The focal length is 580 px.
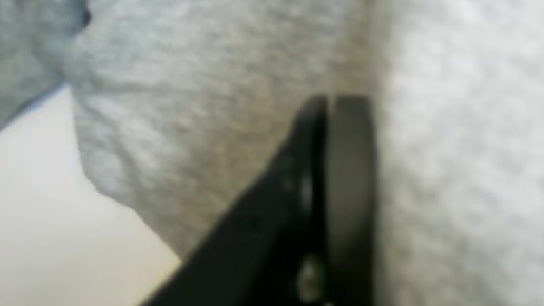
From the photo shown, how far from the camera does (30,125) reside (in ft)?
0.808

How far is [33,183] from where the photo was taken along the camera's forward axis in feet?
0.831

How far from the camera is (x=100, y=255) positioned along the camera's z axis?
0.740 feet

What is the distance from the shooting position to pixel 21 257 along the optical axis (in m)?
0.271

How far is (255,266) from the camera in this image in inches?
3.07
